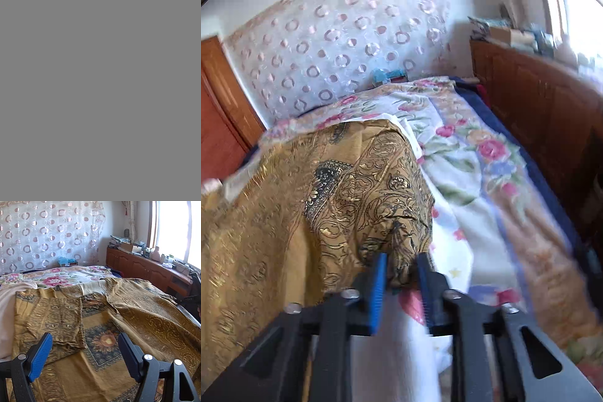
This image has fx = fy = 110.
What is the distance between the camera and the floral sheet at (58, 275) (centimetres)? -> roughly 114 cm
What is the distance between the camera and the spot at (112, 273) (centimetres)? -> roughly 138 cm
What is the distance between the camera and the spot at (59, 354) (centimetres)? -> roughly 17 cm
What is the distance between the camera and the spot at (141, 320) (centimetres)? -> roughly 28 cm
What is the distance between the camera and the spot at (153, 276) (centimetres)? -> roughly 135 cm
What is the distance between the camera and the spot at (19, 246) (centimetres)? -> roughly 133 cm
